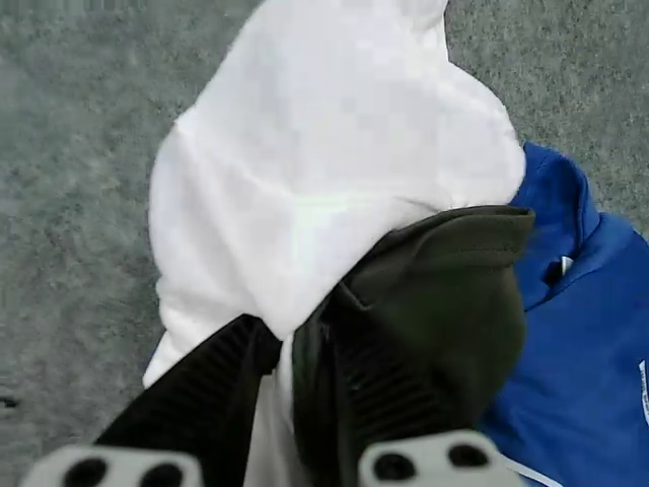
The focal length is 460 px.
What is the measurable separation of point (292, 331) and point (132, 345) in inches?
4.88

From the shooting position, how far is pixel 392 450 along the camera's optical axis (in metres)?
0.074

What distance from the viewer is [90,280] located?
0.684 feet

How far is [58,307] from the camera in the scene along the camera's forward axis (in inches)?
8.10

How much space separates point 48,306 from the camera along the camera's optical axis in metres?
0.205

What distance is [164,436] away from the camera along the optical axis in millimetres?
81

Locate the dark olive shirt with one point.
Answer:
(445, 303)

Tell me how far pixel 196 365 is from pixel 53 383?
0.143 meters

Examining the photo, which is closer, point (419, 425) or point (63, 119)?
point (419, 425)

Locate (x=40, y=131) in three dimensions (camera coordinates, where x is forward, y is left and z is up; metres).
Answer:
(0.205, 0.121, 0.047)

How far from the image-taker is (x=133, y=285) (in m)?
0.212

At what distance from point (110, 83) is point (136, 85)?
0.011 metres

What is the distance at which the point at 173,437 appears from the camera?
81 millimetres

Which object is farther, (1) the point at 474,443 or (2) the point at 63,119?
(2) the point at 63,119

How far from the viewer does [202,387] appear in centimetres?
9.4

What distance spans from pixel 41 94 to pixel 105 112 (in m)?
0.027

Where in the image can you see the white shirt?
[326, 152]

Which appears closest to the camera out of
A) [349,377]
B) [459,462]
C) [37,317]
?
[459,462]

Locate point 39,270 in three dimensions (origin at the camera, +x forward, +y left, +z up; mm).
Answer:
(204, 121, -15)
